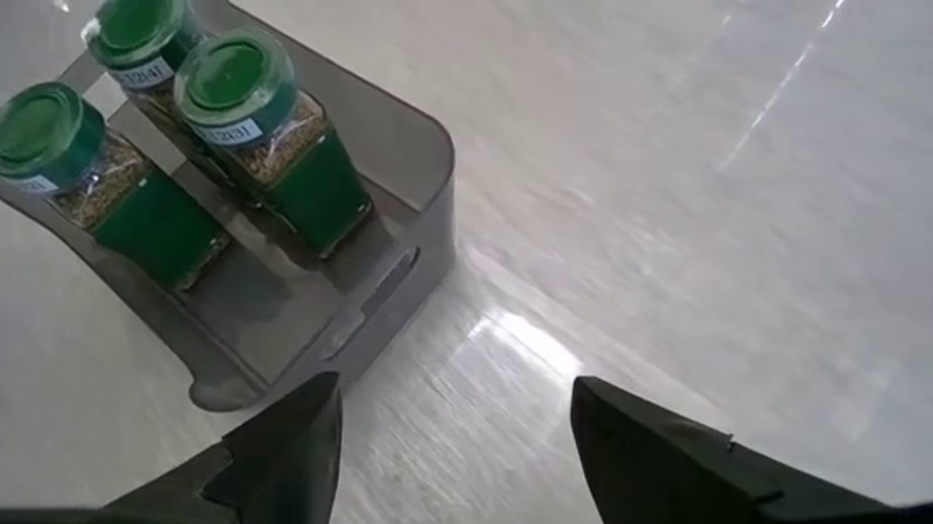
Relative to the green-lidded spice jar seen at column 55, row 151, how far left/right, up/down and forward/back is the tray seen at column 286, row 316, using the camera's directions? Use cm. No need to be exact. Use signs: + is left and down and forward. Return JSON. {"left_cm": -7, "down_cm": 7, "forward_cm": 8}
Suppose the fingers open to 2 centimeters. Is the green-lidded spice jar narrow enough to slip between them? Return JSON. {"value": false}
